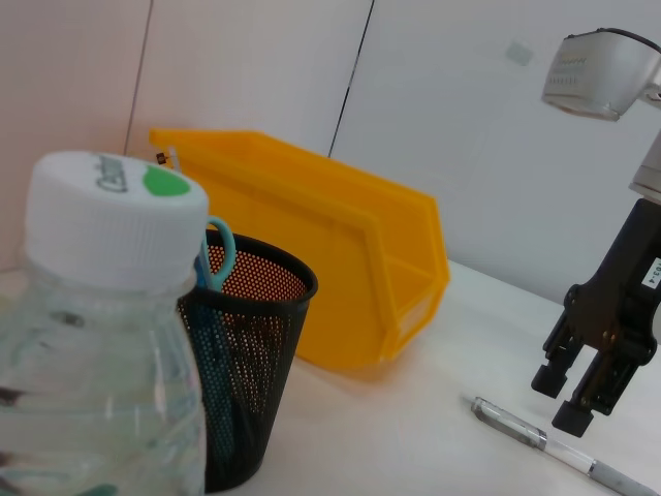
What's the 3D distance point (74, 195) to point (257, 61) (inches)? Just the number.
22.0
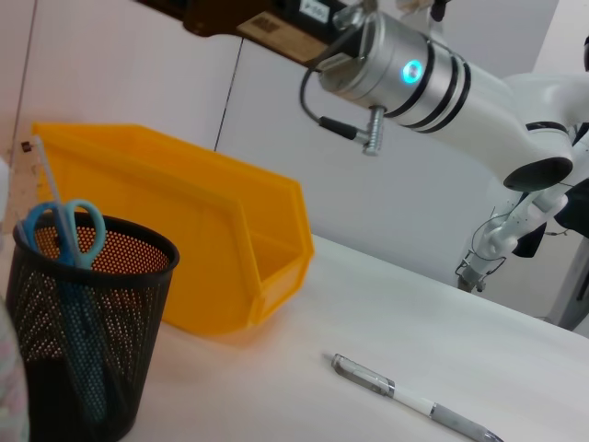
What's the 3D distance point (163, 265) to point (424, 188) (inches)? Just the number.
21.4
